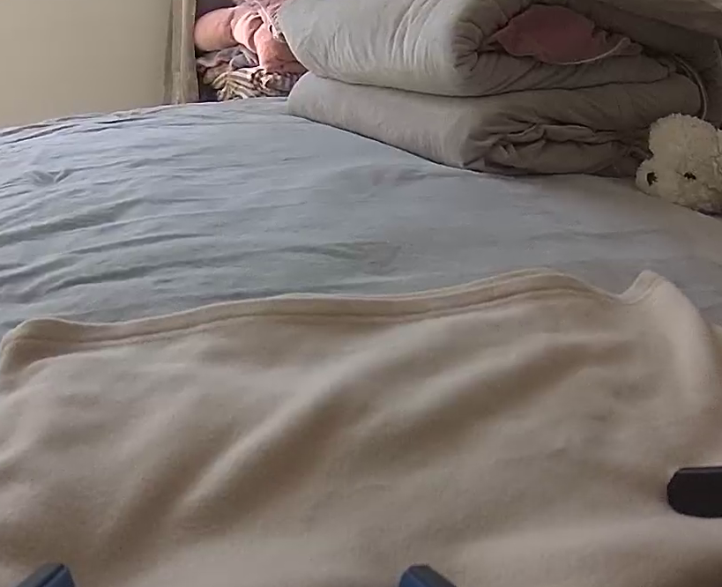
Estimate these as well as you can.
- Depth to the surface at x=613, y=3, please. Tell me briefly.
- 29.0in.
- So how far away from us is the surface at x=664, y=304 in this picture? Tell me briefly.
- The camera is 14.2in from the surface at x=664, y=304.
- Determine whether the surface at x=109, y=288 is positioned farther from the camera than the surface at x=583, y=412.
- Yes.
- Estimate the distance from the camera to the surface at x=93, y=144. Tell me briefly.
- Its depth is about 36.6in.
